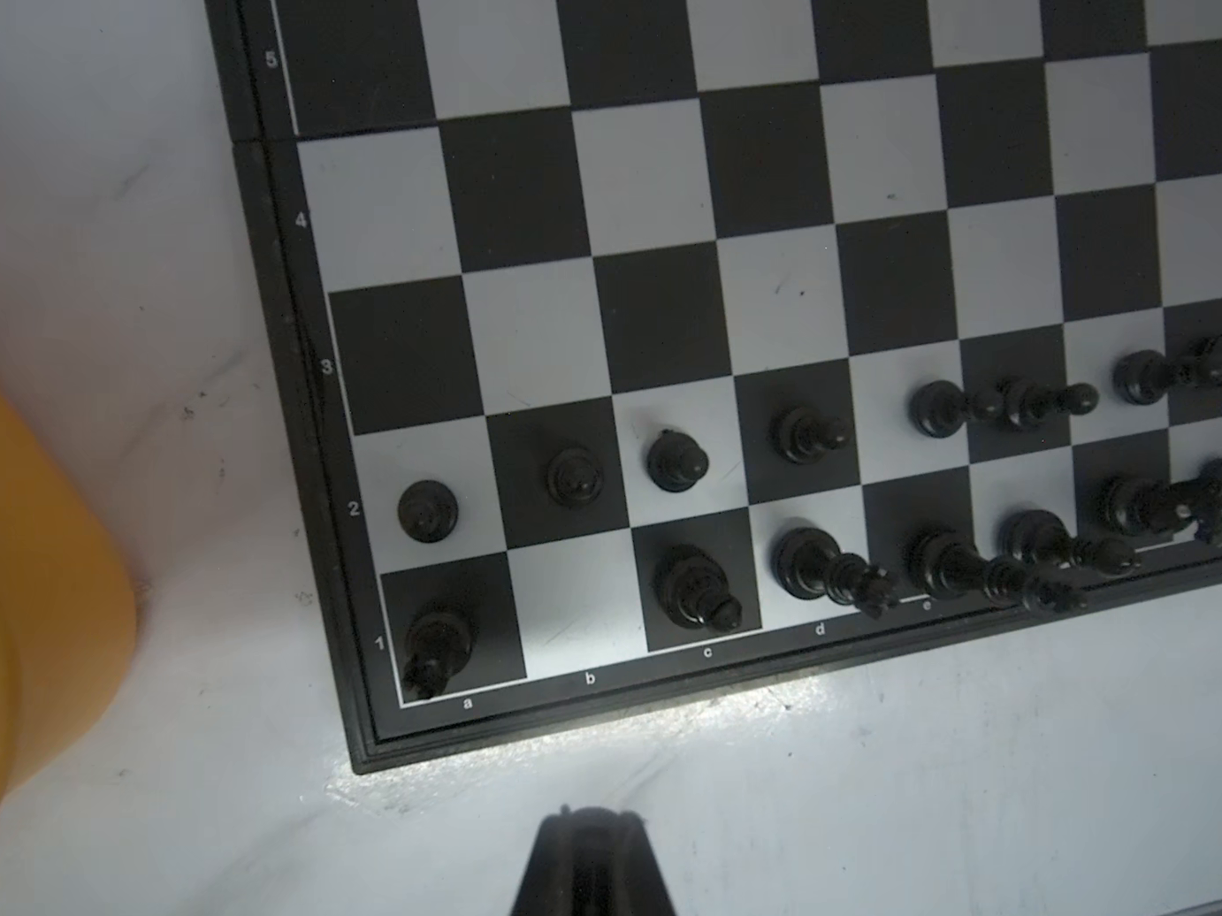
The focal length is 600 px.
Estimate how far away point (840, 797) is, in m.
0.210
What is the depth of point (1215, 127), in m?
0.186
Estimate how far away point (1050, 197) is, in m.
0.180
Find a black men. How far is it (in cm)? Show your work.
Pixel: (809, 433)
Edge pixels: (774, 448), (836, 417)
Size in pixels = √((836 − 774)² + (448 − 417)²) = 69 px
Physical size ≈ 1.8 cm
Distance from the camera = focal length × physical size ÷ size in pixels = 600 × 1.8 ÷ 69 = 15.7 cm
